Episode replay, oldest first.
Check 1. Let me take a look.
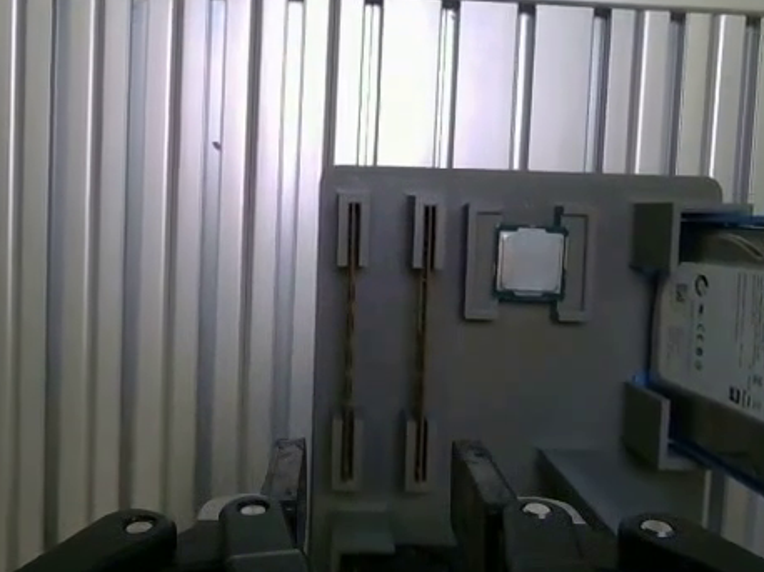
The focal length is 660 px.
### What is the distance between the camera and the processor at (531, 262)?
32.0 centimeters.

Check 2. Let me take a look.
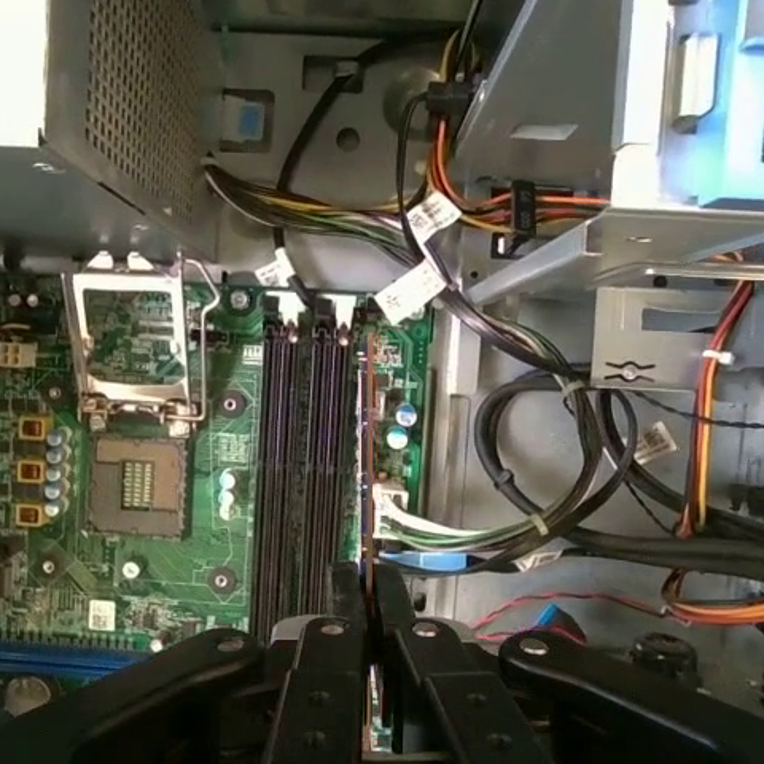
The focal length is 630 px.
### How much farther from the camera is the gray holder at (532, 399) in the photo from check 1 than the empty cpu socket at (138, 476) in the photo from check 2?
7.0 centimeters.

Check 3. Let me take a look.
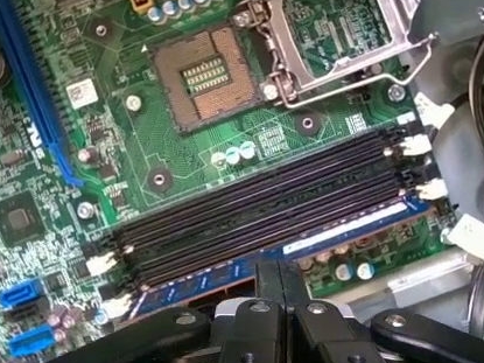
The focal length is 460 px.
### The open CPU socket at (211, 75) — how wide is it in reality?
4.0 centimeters.

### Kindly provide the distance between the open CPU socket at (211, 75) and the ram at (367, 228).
9.7 centimeters.

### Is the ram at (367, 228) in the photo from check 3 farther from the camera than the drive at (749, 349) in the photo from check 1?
Nope.

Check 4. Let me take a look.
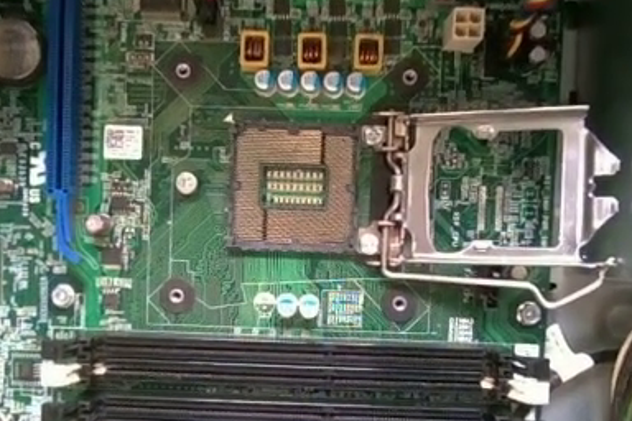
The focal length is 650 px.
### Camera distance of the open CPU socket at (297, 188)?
21.8 centimeters.

